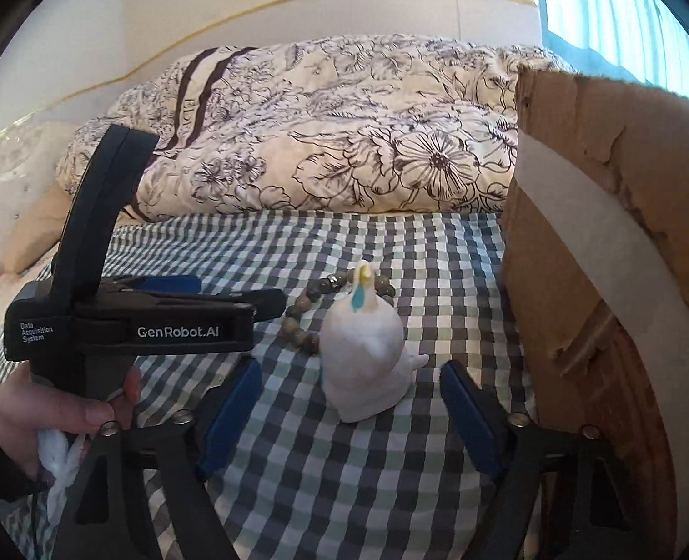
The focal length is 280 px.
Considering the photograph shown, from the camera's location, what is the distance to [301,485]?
4.16 inches

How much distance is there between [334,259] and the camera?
0.240 m

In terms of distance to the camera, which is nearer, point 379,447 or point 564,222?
point 564,222

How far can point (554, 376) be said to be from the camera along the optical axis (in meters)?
0.092

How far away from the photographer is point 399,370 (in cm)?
12.3

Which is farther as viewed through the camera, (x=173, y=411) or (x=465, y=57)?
(x=465, y=57)

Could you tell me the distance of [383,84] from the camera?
41.0 centimetres

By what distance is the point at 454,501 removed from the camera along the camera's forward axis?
86 millimetres

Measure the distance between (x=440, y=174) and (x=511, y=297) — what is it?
5.89 inches

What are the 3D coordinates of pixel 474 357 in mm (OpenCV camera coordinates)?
(76, 45, 147)

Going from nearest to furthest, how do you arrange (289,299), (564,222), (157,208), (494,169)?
1. (564,222)
2. (289,299)
3. (494,169)
4. (157,208)

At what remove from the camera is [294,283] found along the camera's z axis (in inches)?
8.81

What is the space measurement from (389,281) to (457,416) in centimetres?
13.2

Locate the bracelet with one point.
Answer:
[306, 308]

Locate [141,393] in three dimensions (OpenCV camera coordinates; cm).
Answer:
(-14.2, 7.8, 14.6)

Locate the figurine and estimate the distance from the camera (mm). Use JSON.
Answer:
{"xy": [365, 345], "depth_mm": 104}

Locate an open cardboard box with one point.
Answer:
[602, 208]

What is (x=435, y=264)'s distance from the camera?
216 millimetres

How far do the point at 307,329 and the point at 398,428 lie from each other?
0.291 feet

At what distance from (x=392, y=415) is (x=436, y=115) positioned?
0.333 metres
